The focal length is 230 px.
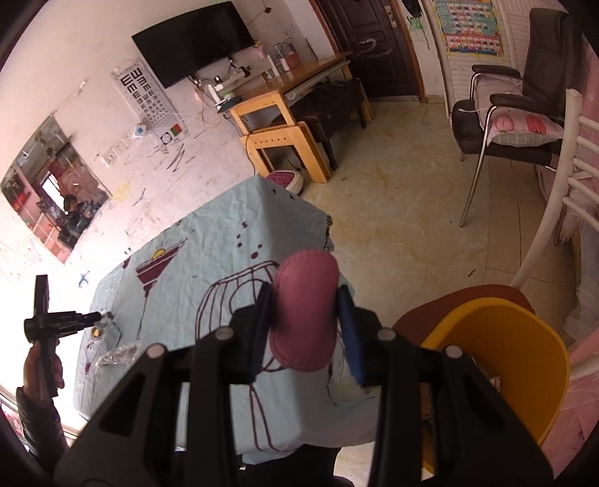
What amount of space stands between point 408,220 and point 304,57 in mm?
2121

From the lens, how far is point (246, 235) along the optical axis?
28.6 cm

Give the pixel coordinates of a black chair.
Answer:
[524,94]

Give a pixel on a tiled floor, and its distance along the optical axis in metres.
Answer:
[412,210], 1.132 metres

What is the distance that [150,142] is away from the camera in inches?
46.52

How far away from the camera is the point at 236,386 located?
0.523 ft

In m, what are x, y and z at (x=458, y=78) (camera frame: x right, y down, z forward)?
(1.169, -1.192, 1.133)

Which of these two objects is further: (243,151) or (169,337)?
(243,151)

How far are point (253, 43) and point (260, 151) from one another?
3.451 feet

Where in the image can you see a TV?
[195,41]

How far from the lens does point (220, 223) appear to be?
1.093ft

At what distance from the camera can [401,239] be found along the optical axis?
1052 millimetres

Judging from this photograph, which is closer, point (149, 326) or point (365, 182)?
point (149, 326)

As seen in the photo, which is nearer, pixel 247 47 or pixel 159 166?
pixel 159 166

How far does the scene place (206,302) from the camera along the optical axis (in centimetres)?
23.9

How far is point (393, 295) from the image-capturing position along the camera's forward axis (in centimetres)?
89.5

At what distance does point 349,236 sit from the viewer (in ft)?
3.944

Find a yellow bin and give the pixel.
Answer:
(505,360)

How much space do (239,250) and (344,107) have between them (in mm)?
1632

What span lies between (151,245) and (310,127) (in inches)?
49.67

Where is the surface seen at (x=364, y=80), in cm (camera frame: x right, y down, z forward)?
(69.0, -177.7, 213.9)
